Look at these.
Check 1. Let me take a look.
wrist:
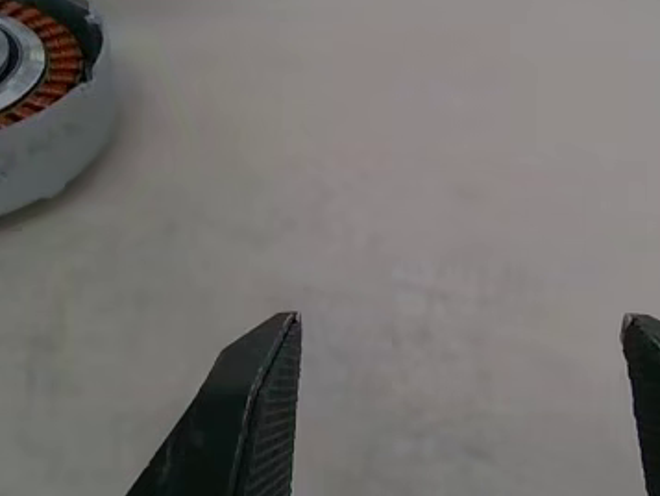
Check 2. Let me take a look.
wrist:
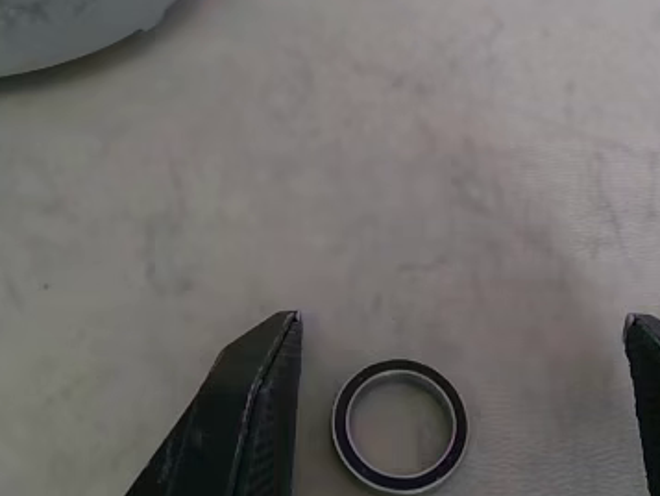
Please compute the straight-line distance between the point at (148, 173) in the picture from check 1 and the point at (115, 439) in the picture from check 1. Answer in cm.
roughly 8.1 cm
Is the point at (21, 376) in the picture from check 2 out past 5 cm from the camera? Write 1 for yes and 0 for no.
1
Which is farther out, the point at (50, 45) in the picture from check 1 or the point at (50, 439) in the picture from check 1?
The point at (50, 45) in the picture from check 1 is the farther one.
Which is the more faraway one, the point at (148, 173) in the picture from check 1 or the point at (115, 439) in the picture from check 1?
That would be the point at (148, 173) in the picture from check 1.
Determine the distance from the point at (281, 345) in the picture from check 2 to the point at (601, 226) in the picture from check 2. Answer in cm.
Roughly 6.2 cm.
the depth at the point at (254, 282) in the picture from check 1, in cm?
Roughly 18.1 cm from the viewpoint.
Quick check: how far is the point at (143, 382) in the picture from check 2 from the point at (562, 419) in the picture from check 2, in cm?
Somewhere around 6.1 cm.
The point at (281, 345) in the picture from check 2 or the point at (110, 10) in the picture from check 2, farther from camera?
My answer is the point at (110, 10) in the picture from check 2.
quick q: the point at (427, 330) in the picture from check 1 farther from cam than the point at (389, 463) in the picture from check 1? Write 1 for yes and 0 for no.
1
